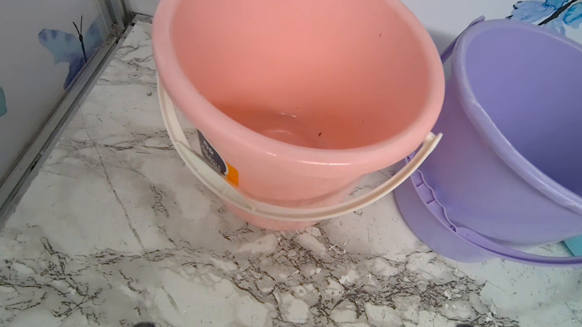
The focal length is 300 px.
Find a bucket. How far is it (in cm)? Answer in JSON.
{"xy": [300, 65], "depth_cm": 33.3}
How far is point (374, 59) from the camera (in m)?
0.283
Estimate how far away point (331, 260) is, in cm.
32.6
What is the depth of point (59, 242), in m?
0.285
